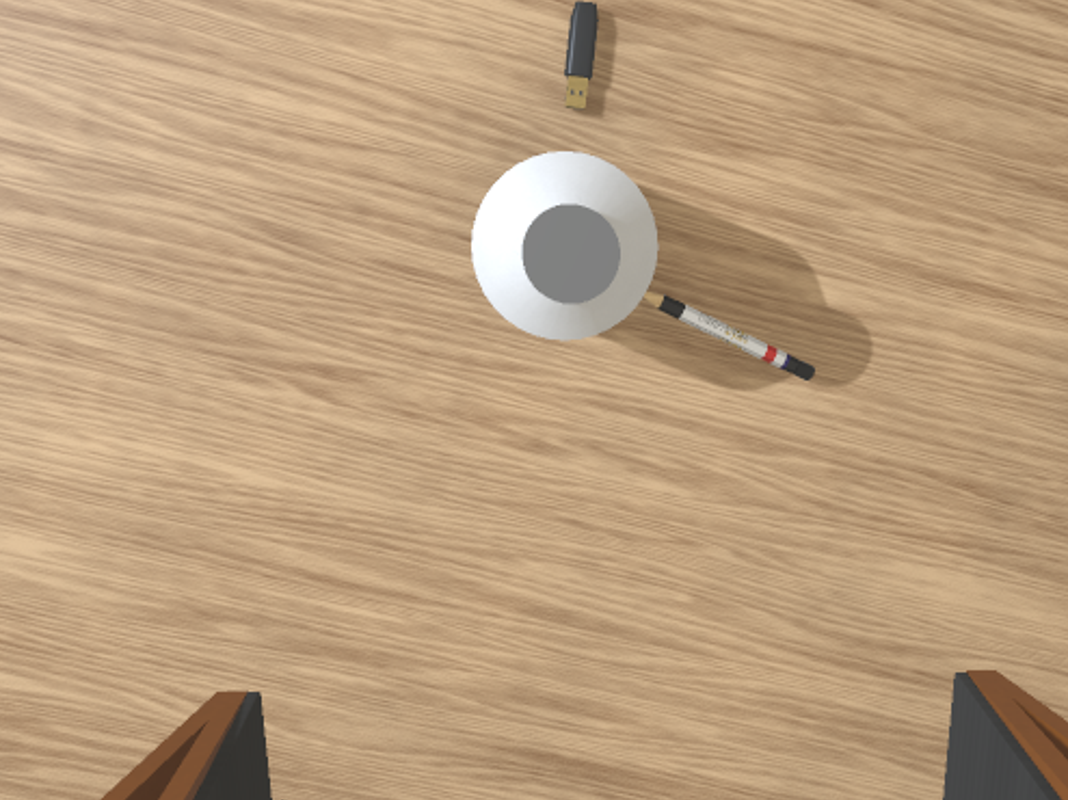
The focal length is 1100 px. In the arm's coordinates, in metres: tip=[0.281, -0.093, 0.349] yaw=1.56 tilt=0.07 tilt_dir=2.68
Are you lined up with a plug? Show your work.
Plug: pixel (580, 52)
Going straight down, the gripper lands at: (537, 335)
Gap right in the picture ≈ 0.021 m
Gap up in the picture ≈ 0.102 m
Picture right, in the arm's axes = (cos(yaw), sin(yaw)) = (cos(1.56), sin(1.56)) = (0.011, 1.000)
Picture up, in the arm's axes = (-sin(yaw), cos(yaw)) = (-1.000, 0.011)
Move = gap right × picture right + gap up × picture up = 0.021 × (0.011, 1.000) + 0.102 × (-1.000, 0.011) = (-0.102, 0.022) m
Target = tip + move = (0.281, -0.093) + (-0.102, 0.022) = (0.179, -0.071) m
Length of the move = √((-0.102)² + 0.022²) = 0.104 m
Lined up (within 0.02 m)? 0.104 ≥ 0.02, so no
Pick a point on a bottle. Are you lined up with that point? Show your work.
Bottle: pixel (565, 245)
Going straight down, the gripper lands at: (537, 335)
Gap right in the picture ≈ 0.008 m
Gap up in the picture ≈ 0.033 m
Picture right, in the arm's axes = (cos(yaw), sin(yaw)) = (cos(1.56), sin(1.56)) = (0.011, 1.000)
Picture up, in the arm's axes = (-sin(yaw), cos(yaw)) = (-1.000, 0.011)
Move = gap right × picture right + gap up × picture up = 0.008 × (0.011, 1.000) + 0.033 × (-1.000, 0.011) = (-0.033, 0.008) m
Target = tip + move = (0.281, -0.093) + (-0.033, 0.008) = (0.248, -0.085) m
Length of the move = √((-0.033)² + 0.008²) = 0.034 m
Lined up (within 0.02 m)? 0.034 ≥ 0.02, so no
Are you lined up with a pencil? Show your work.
Pencil: pixel (731, 336)
Going straight down, the gripper lands at: (537, 335)
Gap right in the picture ≈ 0.084 m
Gap up in the picture ≈ -0.013 m
Picture right, in the arm's axes = (cos(yaw), sin(yaw)) = (cos(1.56), sin(1.56)) = (0.011, 1.000)
Picture up, in the arm's axes = (-sin(yaw), cos(yaw)) = (-1.000, 0.011)
Move = gap right × picture right + gap up × picture up = 0.084 × (0.011, 1.000) + (-0.013) × (-1.000, 0.011) = (0.014, 0.084) m
Target = tip + move = (0.281, -0.093) + (0.014, 0.084) = (0.295, -0.009) m
Length of the move = √(0.014² + 0.084²) = 0.085 m
Lined up (within 0.02 m)? 0.085 ≥ 0.02, so no
